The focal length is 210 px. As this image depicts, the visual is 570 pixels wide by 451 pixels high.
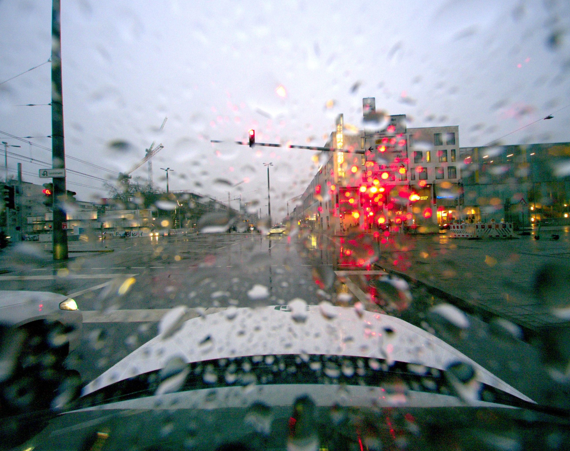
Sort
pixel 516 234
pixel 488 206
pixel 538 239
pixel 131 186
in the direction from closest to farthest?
pixel 538 239 → pixel 516 234 → pixel 488 206 → pixel 131 186

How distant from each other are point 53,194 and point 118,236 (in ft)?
223

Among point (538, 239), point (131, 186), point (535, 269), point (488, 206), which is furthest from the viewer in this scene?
point (131, 186)

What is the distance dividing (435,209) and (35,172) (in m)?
54.5

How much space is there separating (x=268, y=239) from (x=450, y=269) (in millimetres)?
29150

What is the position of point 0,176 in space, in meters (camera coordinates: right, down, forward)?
(-12.20, -1.98, 9.02)

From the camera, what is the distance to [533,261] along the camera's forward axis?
265 inches

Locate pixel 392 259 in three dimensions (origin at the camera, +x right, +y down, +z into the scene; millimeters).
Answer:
(4216, 1408, 8721)

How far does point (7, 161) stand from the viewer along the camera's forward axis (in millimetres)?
9080

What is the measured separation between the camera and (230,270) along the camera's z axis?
7084 millimetres

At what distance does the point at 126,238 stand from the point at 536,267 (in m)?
81.1

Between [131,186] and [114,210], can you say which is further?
[131,186]

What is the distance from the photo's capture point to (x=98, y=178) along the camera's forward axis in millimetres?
10971

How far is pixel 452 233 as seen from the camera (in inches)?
671

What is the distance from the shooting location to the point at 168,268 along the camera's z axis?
302 inches

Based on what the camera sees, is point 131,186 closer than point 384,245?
No

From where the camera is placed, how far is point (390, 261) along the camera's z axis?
319 inches

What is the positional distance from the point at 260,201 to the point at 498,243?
32281 mm

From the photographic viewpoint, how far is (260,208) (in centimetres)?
3982

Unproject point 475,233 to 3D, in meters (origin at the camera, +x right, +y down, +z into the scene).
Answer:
(13.19, 0.68, 15.06)

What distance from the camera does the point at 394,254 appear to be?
9.99 m

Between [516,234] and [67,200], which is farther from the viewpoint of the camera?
[516,234]

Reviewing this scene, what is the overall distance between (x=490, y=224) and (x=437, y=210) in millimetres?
34163
